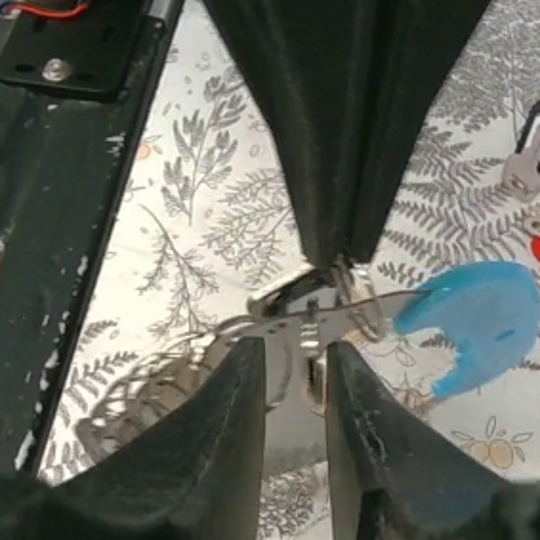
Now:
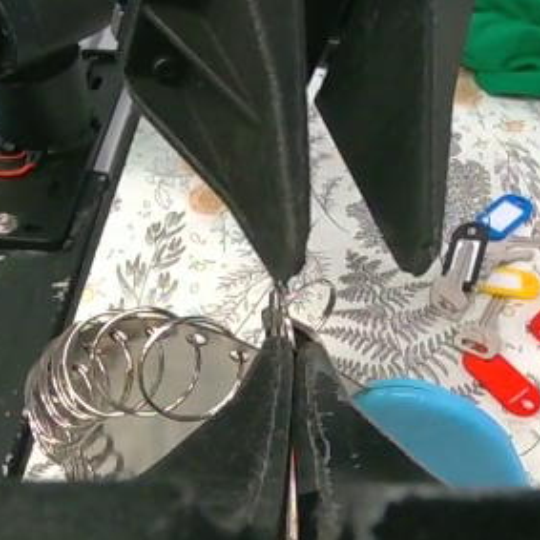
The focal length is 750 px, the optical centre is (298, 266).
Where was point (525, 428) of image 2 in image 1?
out of view
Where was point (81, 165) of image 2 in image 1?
[136, 9]
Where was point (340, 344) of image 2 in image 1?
[404, 219]
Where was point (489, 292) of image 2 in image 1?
out of view
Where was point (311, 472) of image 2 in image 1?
on the gripper
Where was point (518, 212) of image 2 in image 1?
out of view
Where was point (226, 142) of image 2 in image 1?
moved
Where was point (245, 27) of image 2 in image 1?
moved
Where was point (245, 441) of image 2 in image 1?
on the gripper
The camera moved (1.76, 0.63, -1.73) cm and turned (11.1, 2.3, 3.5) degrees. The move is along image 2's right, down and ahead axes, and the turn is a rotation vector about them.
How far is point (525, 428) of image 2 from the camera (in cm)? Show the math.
In image 1: out of view, so can't triangulate
Depth ≈ 37.7 cm
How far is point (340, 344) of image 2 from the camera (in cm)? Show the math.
In image 1: (404, 219)
Lens distortion: small
With the camera's turn undone = (404, 219) rotated by (-11.1, -2.3, -3.5) degrees = (375, 359)
Disparity in x = 375 - 340 = 35 px
Pixels from centre = 375 - 298 = 77 px
Depth = (focal length · move right - pixels from centre · move ahead) / disparity = (750 · 1.76 - 77 · (-1.73)) / 35 = (1320 - (-133.21)) / 35 = 1453.21 / 35 = 41.5 cm
